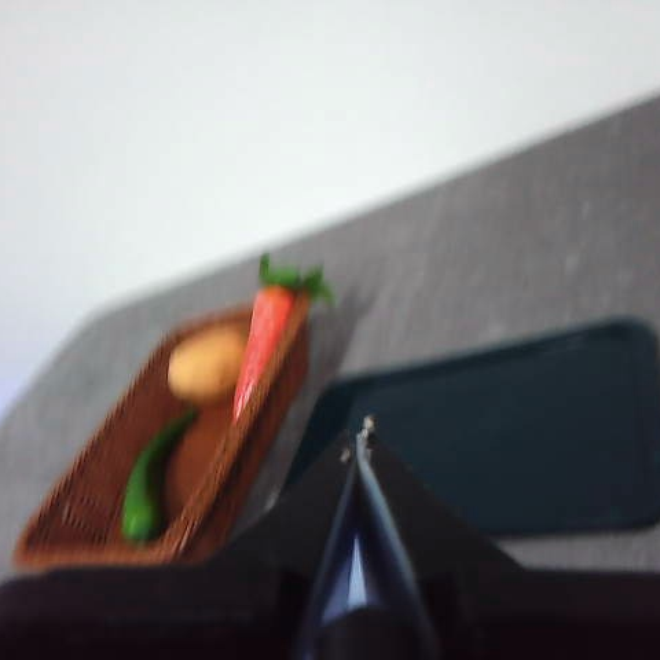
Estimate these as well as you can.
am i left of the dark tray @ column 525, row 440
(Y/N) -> Y
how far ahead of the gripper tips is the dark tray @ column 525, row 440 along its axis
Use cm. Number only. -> 22.0
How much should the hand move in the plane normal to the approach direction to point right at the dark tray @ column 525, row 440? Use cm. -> right by 10.6 and down by 13.3
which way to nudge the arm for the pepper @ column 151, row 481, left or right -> left
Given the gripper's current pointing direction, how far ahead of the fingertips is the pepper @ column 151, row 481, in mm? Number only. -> 325
